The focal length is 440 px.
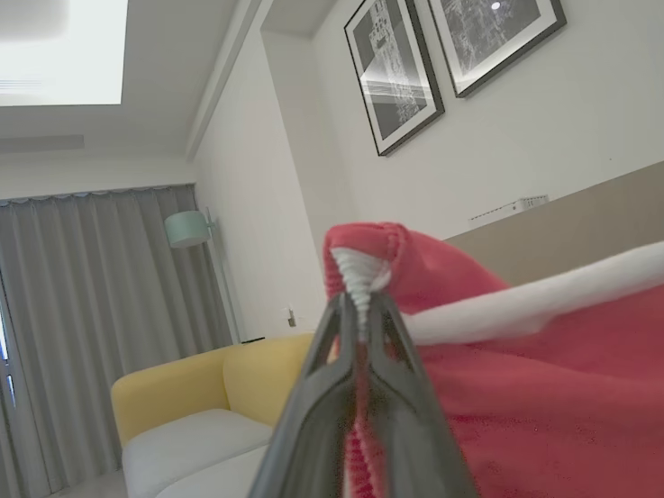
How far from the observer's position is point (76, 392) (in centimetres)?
306.9

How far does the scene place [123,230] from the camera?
3465mm

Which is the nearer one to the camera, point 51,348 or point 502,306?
point 502,306

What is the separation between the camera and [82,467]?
2.957 metres

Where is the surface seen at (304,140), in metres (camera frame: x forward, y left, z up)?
(2.146, 0.125, 0.519)

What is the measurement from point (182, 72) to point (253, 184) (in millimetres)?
820

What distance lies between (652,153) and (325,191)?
1.362 metres

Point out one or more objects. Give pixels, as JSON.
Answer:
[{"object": "garment", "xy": [639, 422]}]

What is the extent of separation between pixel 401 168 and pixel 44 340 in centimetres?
273.8

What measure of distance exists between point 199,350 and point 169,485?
85.69 inches

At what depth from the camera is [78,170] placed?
11.047 ft

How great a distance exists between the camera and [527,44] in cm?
125.2

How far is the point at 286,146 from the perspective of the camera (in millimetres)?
2124

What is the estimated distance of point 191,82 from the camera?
2.835m

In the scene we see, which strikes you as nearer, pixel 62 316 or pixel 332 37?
pixel 332 37

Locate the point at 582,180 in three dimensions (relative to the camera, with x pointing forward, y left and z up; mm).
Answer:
(1198, -701, 193)

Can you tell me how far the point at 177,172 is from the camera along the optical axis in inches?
145.30

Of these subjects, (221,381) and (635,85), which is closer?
(635,85)
